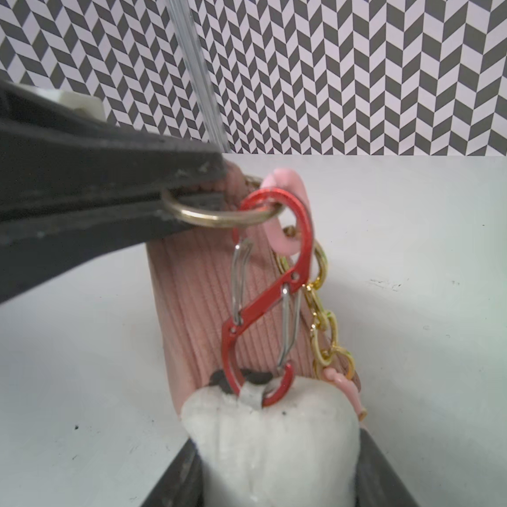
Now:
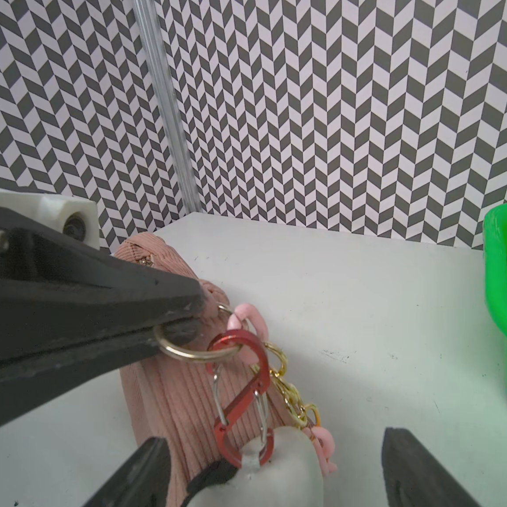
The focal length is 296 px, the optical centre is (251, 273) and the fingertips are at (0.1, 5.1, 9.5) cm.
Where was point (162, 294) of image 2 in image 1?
[168, 147]
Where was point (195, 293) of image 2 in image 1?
[213, 151]
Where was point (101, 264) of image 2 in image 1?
[94, 126]
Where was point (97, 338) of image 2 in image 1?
[88, 201]
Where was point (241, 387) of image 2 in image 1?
[267, 284]
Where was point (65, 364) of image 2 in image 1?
[50, 233]
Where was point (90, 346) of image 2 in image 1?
[82, 213]
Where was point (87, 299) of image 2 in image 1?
[65, 140]
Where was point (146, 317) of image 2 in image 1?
[150, 178]
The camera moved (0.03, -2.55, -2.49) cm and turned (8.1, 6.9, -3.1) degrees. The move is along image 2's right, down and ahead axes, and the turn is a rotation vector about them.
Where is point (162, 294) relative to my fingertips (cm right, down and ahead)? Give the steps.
In image 1: (168, 147)
Lens distortion: small
Without the rotation = (168, 147) rotated by (-8.1, -6.9, 3.1) degrees = (139, 185)
Shift in y = 185 − 294 = -109 px
Pixels from centre = 185 − 273 = -88 px
Depth = (focal length × move down − pixels from centre × move ahead) ÷ shift = (296 × (-2.55) − (-88) × (-2.49)) ÷ (-109) = (-754.8 − 219.12) ÷ (-109) = -973.92 ÷ (-109) = 8.9 cm
Right of the camera = (x − centre x) × depth ÷ focal length = (162 − 251) × 8.9 ÷ 296 = -2.7 cm
Down from the camera = (y − centre y) × depth ÷ focal length = (294 − 273) × 8.9 ÷ 296 = 0.6 cm
From the fingertips = (right, down, depth) − fingertips = (-2.7, 0.6, 8.9) − (0.1, 5.1, 9.5) = (-2.8, -4.5, -0.6) cm
Between the fingers? no
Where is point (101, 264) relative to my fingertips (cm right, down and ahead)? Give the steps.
In image 1: (94, 126)
Lens distortion: small
Without the rotation = (94, 126) rotated by (-8.1, -6.9, 3.1) degrees = (64, 158)
Shift in y = 158 − 264 = -106 px
Pixels from centre = 158 − 273 = -115 px
Depth = (focal length × move down − pixels from centre × move ahead) ÷ shift = (296 × (-2.55) − (-115) × (-2.49)) ÷ (-106) = (-754.8 − 286.35) ÷ (-106) = -1041.15 ÷ (-106) = 9.8 cm
Right of the camera = (x − centre x) × depth ÷ focal length = (101 − 251) × 9.8 ÷ 296 = -5.0 cm
Down from the camera = (y − centre y) × depth ÷ focal length = (264 − 273) × 9.8 ÷ 296 = -0.3 cm
From the fingertips = (right, down, depth) − fingertips = (-5.0, -0.3, 9.8) − (0.1, 5.1, 9.5) = (-5.1, -5.4, 0.3) cm
Between the fingers? no
